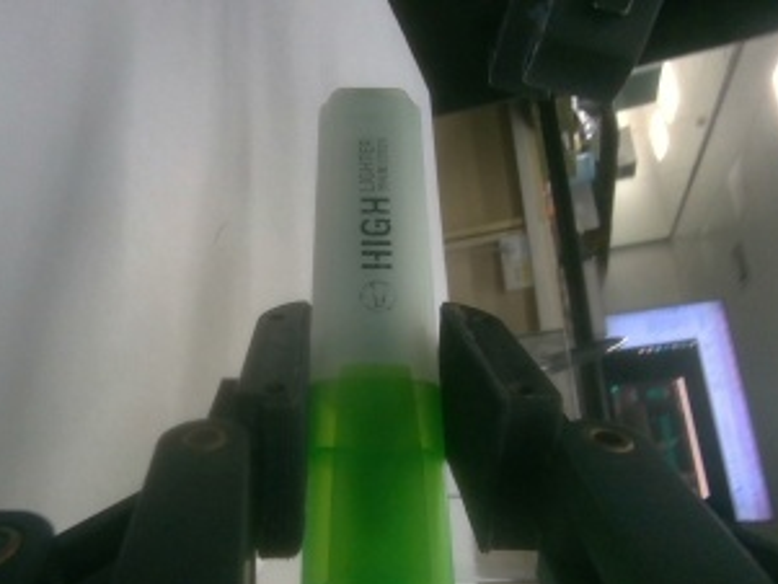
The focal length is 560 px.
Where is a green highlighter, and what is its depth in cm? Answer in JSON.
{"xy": [373, 388], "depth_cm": 8.1}
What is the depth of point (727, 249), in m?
3.210
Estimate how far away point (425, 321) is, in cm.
8.8
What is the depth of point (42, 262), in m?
0.125
